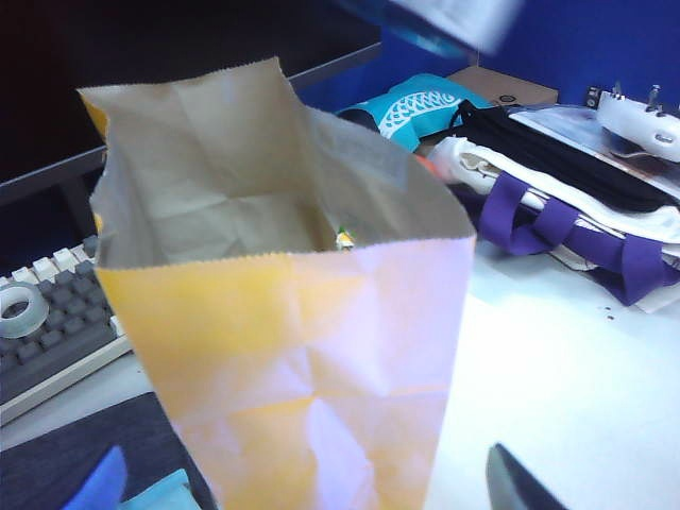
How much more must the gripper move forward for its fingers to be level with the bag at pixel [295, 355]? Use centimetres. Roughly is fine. 5
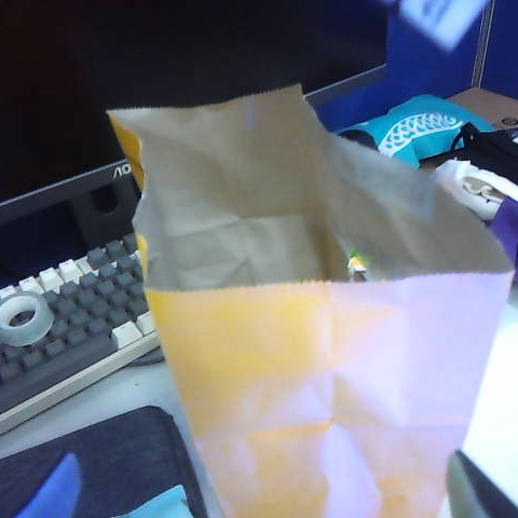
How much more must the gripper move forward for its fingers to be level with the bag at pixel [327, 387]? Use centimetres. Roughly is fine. 5
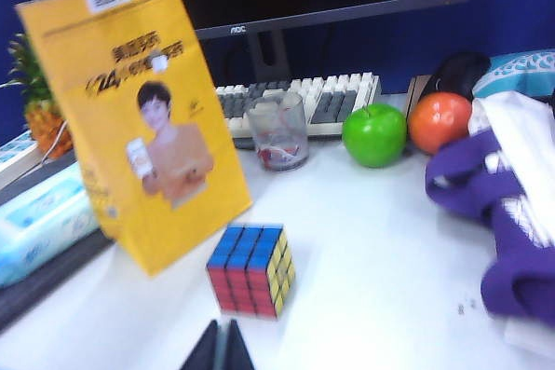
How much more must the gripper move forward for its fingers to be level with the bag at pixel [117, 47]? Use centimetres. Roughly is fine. 32
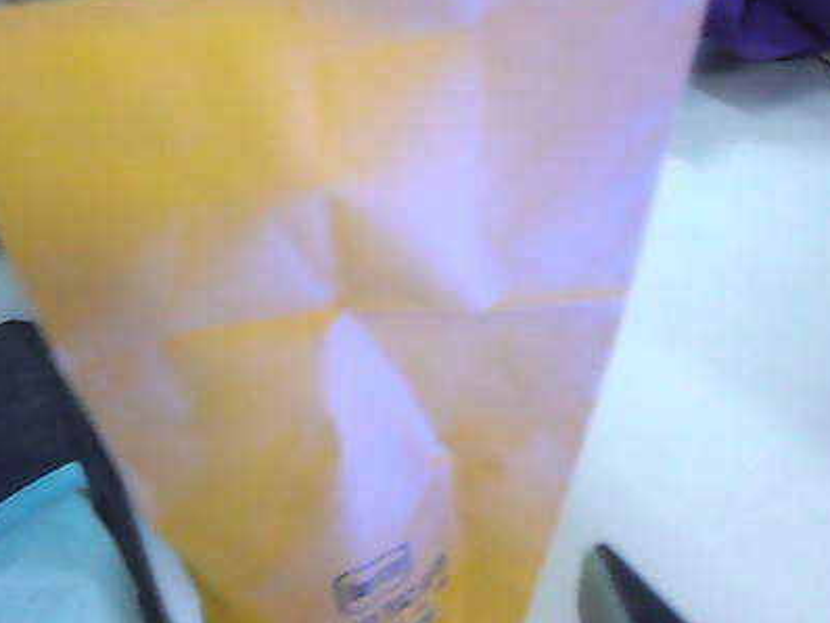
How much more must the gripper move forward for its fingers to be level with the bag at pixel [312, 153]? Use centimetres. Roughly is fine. 5
